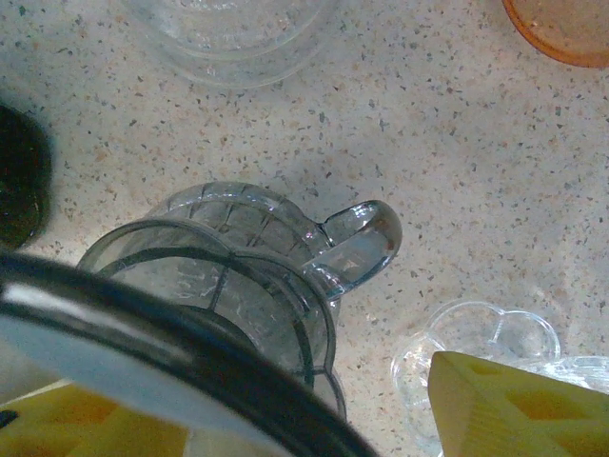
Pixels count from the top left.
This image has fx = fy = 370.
Along the approach axis only, how far from the fingertips to the handle located at (364, 232)? Answer in inches. Answer: around 1.6 inches
Give the horizontal offset in the image from the fingertips to the handle located at (364, 232). Answer in inches. Answer: 0.7 inches to the right
How far do you have to raise or lower the gripper, in its own frame, to point straight at the handle located at (364, 232)? Answer in inches. Answer: 0.7 inches up
